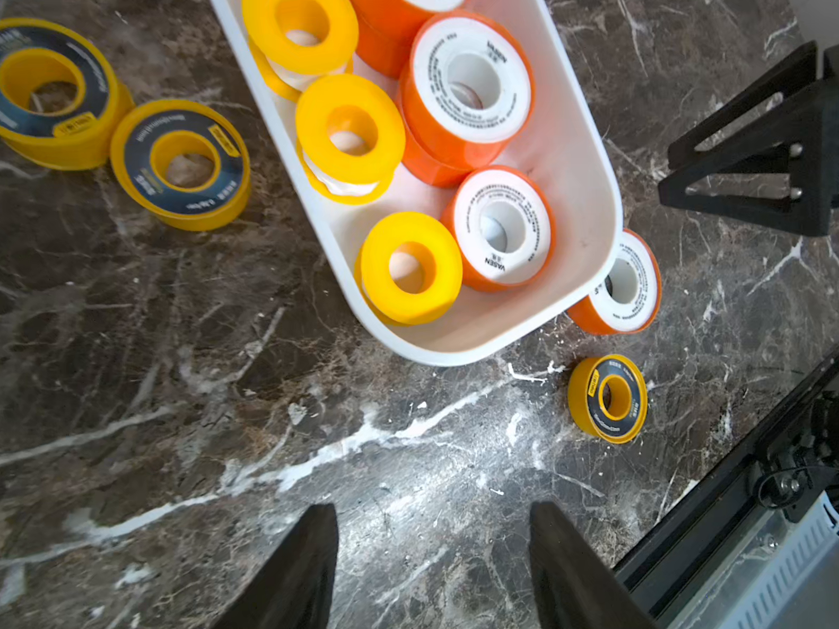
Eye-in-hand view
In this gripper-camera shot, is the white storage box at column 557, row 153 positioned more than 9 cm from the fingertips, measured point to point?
Yes
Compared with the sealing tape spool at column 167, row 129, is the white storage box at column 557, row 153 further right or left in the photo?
Right
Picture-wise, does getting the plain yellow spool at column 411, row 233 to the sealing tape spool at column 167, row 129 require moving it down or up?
Up
